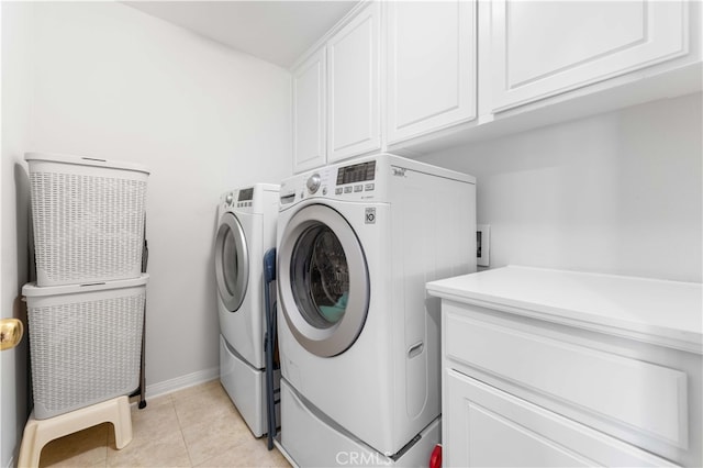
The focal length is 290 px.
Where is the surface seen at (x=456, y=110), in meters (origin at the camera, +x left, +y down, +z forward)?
(-0.43, -0.51, 1.20)

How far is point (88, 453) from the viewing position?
1.36 meters

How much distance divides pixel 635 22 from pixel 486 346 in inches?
37.5

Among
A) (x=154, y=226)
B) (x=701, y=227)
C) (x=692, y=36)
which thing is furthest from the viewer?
(x=154, y=226)

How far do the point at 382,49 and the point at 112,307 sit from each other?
1.83 m

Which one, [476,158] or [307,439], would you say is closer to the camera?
[307,439]

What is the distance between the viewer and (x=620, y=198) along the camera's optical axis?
3.42 feet

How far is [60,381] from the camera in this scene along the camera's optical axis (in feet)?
4.07

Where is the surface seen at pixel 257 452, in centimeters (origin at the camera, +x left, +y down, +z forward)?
(45, 104, 138)

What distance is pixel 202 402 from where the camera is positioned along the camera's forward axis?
1758 millimetres

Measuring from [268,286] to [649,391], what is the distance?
1.28 m

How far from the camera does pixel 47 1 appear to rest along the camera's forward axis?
151cm

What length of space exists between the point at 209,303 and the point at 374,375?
1.55 metres

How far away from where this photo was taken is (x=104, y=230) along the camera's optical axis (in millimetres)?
1315

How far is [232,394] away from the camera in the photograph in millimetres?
1706

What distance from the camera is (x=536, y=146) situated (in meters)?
1.25

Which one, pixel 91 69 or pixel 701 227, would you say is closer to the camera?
pixel 701 227

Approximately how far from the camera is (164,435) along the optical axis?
1.48 m

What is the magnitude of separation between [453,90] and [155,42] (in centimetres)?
187

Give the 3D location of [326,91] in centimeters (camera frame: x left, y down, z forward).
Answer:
(17, -95, 193)

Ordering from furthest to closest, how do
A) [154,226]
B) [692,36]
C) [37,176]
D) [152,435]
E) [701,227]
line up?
[154,226]
[152,435]
[37,176]
[701,227]
[692,36]

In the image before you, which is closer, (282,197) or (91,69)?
(282,197)

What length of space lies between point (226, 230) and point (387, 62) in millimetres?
1288
